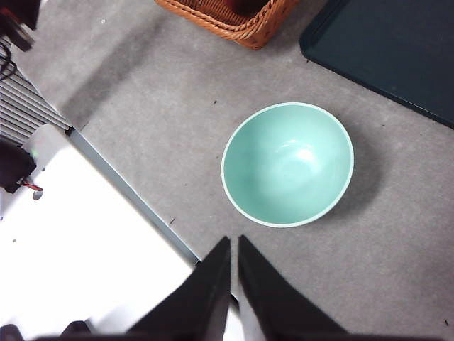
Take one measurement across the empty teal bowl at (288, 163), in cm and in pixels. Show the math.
True size ≈ 12.4 cm
Opposite edges: (220, 165), (353, 165)
Size in pixels = 353 - 220 = 133 px
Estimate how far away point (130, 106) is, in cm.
45.8
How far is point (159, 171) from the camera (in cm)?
40.1
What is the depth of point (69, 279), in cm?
39.4
